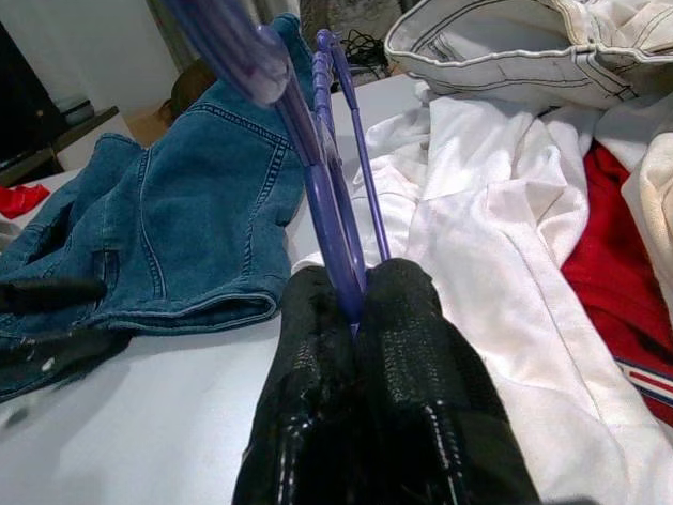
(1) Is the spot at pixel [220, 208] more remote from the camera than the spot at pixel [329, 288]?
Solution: yep
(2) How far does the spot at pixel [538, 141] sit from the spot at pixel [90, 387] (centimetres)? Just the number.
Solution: 29.7
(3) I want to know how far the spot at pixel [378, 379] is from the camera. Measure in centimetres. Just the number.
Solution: 6.2
